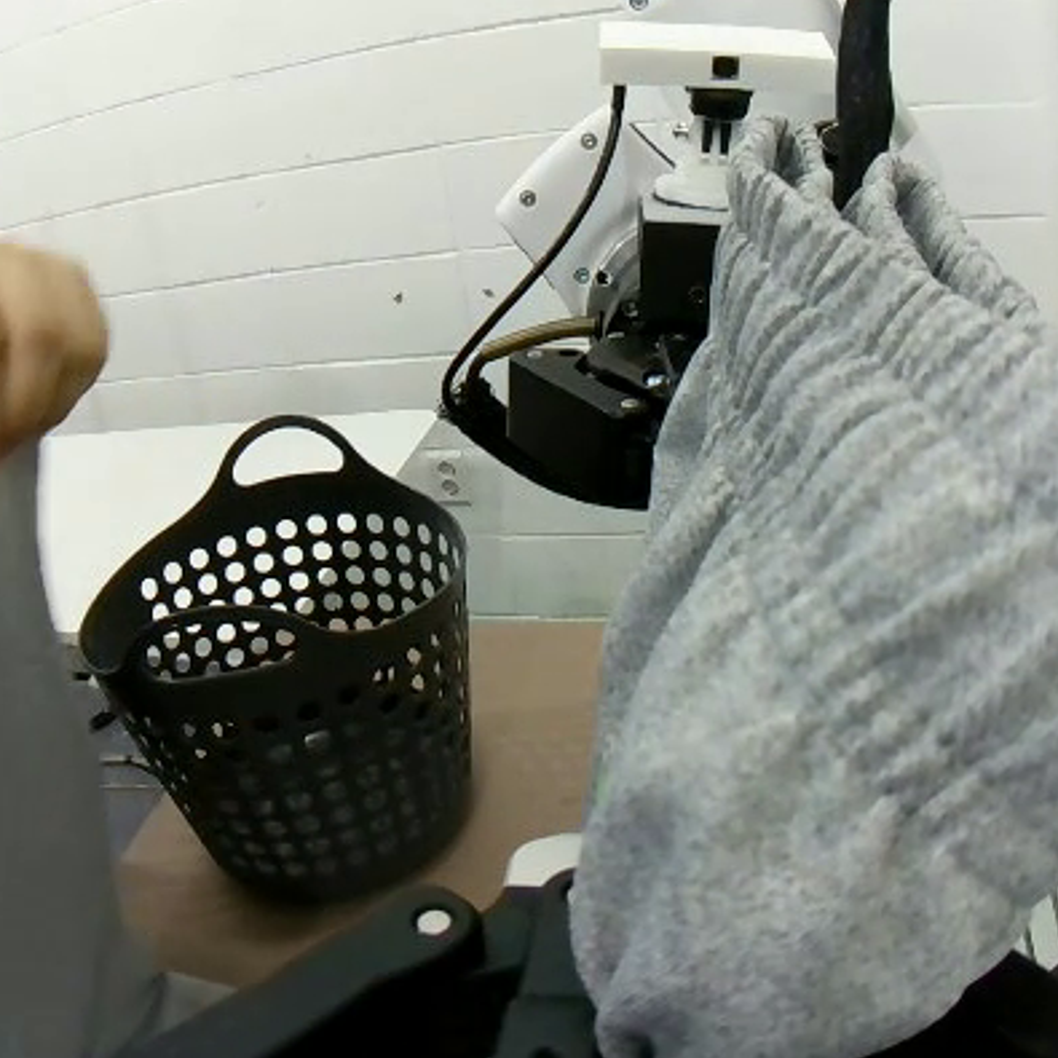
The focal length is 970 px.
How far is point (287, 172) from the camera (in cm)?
173.8
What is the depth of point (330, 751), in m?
0.501
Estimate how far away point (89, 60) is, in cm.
173.1
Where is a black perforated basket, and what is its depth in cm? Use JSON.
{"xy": [354, 764], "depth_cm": 51.4}
